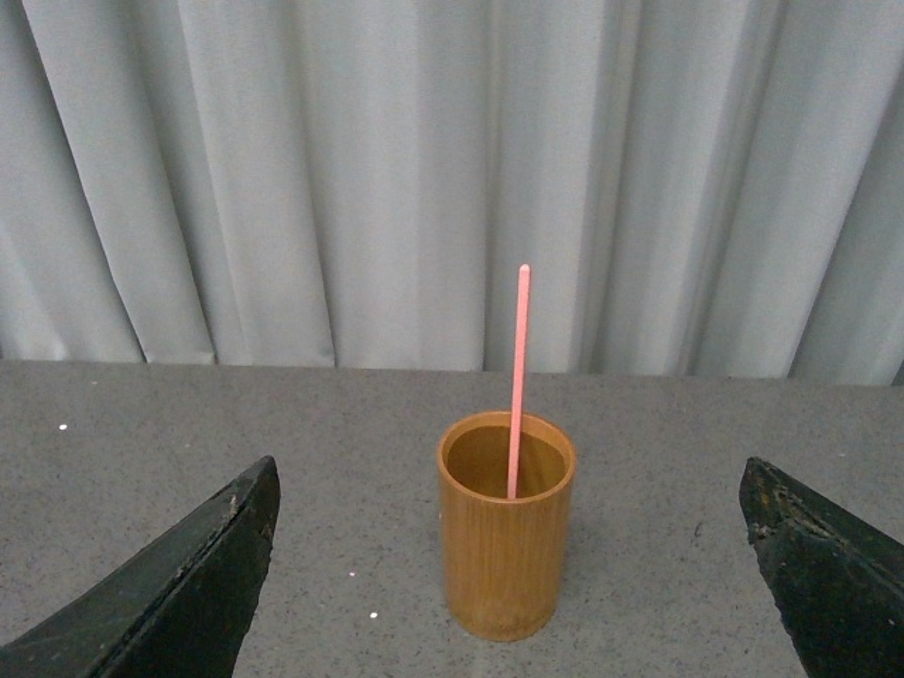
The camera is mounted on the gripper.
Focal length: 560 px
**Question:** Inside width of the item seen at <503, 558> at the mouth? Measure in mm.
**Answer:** 75 mm.

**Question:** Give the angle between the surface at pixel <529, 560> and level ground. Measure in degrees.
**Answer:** 90 degrees.

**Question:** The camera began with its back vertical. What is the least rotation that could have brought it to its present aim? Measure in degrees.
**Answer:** 30 degrees.

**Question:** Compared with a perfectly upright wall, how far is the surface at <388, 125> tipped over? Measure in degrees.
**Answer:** 1 degree.

